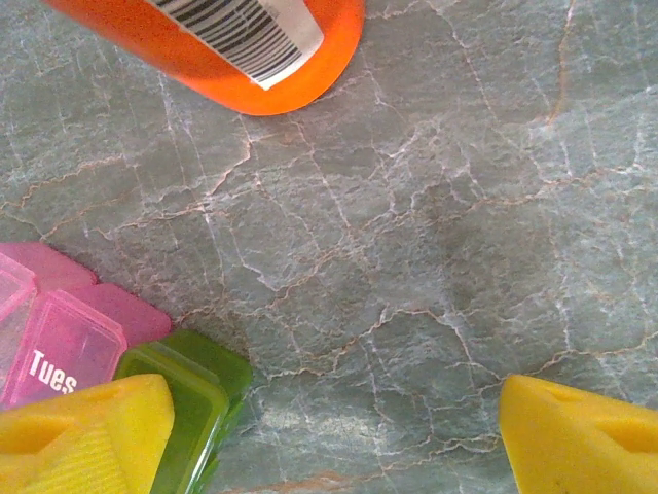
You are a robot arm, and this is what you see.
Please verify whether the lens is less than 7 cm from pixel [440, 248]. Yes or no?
No
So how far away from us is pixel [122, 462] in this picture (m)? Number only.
0.075
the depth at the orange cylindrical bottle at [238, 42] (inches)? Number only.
2.6
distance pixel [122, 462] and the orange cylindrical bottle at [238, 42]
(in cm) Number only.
7.8
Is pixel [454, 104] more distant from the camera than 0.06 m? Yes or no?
Yes
